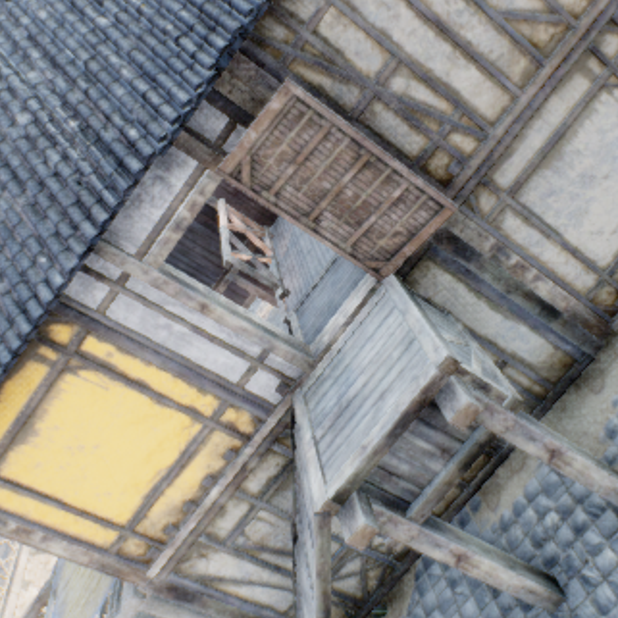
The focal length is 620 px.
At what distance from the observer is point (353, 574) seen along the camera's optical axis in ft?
29.0

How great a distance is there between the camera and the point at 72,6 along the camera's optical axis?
20.1 ft

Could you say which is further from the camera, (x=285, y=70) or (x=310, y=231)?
(x=310, y=231)

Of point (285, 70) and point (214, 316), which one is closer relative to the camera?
point (285, 70)

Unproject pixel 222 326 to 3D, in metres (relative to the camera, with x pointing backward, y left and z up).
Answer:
(-6.92, 0.94, -0.15)

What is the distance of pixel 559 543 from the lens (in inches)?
282

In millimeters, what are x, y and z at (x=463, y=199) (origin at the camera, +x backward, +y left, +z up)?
(-6607, -1700, 1229)

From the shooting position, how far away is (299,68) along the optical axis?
5.77 meters

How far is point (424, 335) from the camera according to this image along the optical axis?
5.64m

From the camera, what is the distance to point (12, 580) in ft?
92.4

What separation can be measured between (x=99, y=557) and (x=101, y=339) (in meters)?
2.98

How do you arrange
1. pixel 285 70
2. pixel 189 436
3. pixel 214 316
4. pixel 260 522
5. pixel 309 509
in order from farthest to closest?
pixel 260 522 > pixel 189 436 > pixel 214 316 > pixel 309 509 > pixel 285 70

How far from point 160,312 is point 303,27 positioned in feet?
10.8

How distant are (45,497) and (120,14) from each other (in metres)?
5.40

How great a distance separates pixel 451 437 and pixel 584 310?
3.04 meters

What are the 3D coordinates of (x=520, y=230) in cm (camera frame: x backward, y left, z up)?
(-694, -245, 93)

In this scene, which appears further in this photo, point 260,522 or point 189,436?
point 260,522

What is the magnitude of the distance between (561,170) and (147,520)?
6.40 metres

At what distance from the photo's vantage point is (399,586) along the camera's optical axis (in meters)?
8.97

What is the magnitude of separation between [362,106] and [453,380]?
111 inches

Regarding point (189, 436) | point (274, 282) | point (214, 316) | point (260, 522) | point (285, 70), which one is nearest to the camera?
point (285, 70)

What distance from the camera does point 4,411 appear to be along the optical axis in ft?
22.9

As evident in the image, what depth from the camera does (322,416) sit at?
6.57 meters
